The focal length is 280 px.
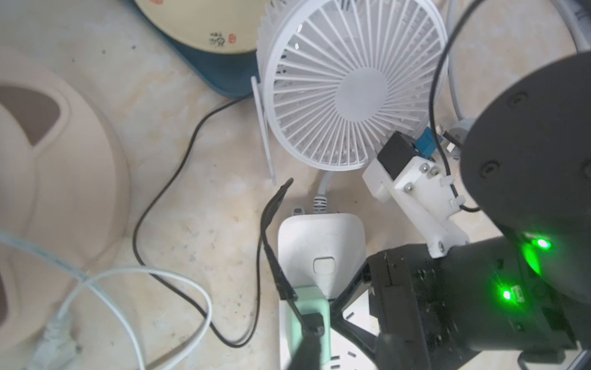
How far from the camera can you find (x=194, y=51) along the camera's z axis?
0.805 ft

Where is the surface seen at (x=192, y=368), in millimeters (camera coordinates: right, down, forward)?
(-77, 132, 233)

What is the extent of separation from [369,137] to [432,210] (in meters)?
0.067

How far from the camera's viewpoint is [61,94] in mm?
222

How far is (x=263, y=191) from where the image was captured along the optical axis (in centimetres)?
25.0

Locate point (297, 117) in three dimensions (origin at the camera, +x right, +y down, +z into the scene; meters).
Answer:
(0.002, -0.040, 0.174)

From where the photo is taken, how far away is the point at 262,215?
0.803 feet

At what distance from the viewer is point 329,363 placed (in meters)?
0.217

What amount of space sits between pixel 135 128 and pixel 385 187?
0.202m

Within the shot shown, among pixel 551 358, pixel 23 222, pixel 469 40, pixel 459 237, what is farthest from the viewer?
pixel 469 40

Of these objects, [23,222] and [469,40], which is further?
[469,40]

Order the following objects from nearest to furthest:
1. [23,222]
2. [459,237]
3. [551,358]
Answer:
[551,358] < [459,237] < [23,222]

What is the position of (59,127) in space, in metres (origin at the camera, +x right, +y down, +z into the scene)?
(-0.160, -0.038, 0.216)

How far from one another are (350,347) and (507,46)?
354mm

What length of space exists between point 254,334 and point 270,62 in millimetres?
199

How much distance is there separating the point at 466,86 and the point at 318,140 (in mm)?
210

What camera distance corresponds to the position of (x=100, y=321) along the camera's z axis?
22.9 centimetres

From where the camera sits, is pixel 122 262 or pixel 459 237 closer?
pixel 459 237

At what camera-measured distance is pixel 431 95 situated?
0.171 m

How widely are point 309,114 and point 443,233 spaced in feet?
0.342

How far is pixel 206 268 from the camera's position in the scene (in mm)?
240

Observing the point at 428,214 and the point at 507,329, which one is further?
the point at 428,214

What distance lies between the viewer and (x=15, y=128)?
211 millimetres
